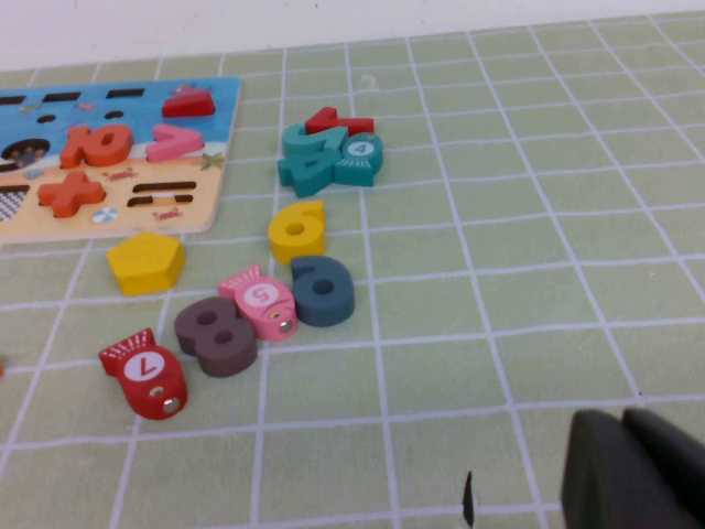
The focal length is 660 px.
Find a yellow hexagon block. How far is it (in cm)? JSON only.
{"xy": [145, 261], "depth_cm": 33.1}
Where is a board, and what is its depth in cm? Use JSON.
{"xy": [170, 195], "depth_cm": 39.1}
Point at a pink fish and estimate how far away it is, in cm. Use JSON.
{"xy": [262, 300], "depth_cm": 30.9}
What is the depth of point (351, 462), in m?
0.257
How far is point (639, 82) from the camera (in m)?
0.487
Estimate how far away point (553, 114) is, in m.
0.458
